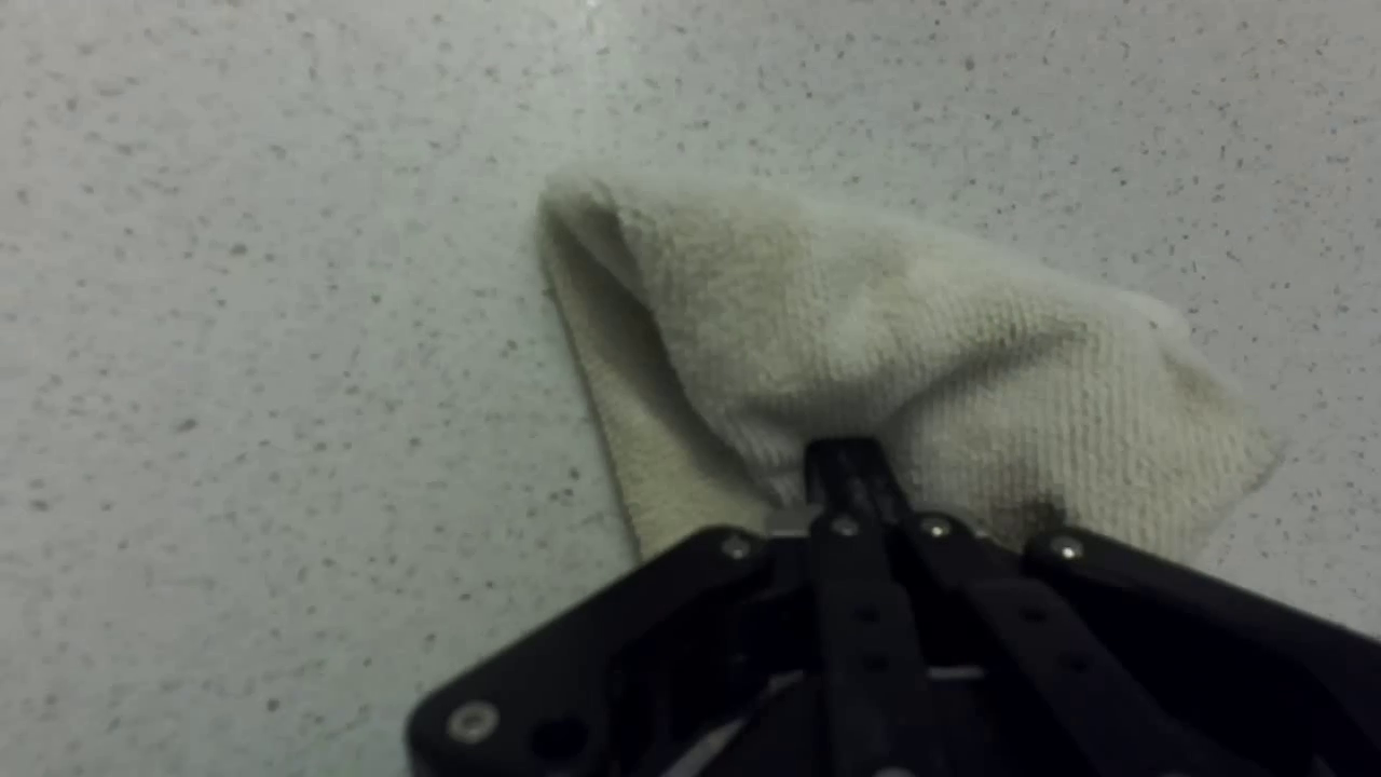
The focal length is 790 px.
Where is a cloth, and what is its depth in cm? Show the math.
Pixel: (972, 356)
Edges: (574, 359), (1208, 365)
Size in pixels = sqrt((1208 - 574)**2 + (365 - 359)**2) = 634 px
Actual size ~ 12.4 cm
Distance = focal length * actual size / size in pixels = 790 * 12.4 / 634 = 15.5 cm
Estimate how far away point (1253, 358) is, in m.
0.21
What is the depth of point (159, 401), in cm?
14.9
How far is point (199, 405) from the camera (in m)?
0.15
